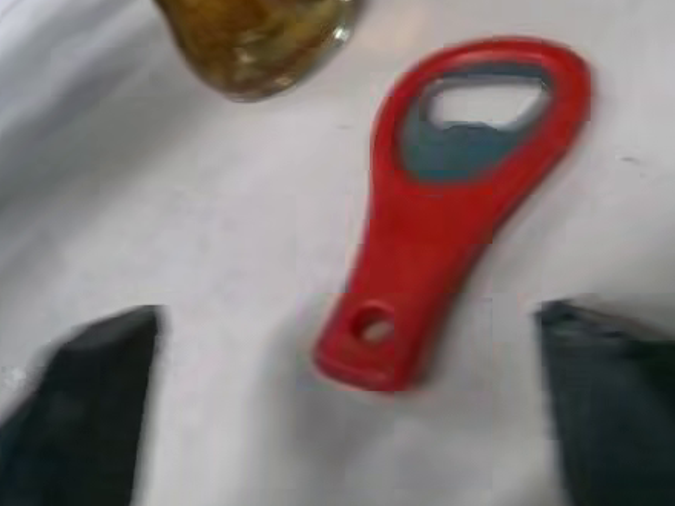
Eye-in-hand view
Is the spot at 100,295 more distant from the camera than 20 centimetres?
no

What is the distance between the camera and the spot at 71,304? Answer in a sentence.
Measured from the camera, the spot at 71,304 is 17.9 centimetres away.

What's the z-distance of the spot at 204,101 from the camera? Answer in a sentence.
In camera coordinates, the spot at 204,101 has a depth of 20.1 centimetres.

